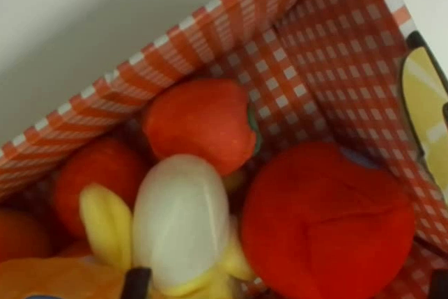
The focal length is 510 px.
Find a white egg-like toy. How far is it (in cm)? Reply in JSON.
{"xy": [182, 219], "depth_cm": 22.1}
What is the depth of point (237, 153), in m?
0.24
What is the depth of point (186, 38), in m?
0.18
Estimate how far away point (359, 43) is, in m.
0.20
